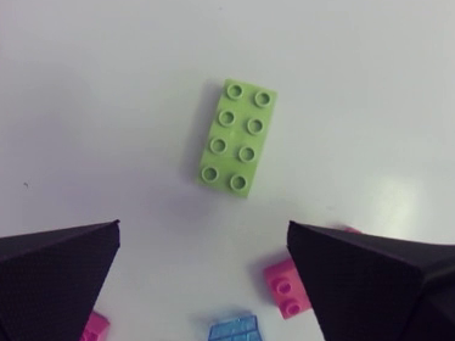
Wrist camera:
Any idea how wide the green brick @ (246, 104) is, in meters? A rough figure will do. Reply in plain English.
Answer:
The green brick @ (246, 104) is roughly 0.03m across.
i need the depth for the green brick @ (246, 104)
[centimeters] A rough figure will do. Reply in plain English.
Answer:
The depth of the green brick @ (246, 104) is 15cm.
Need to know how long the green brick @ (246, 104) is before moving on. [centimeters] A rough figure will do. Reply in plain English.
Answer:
The length of the green brick @ (246, 104) is about 6cm.
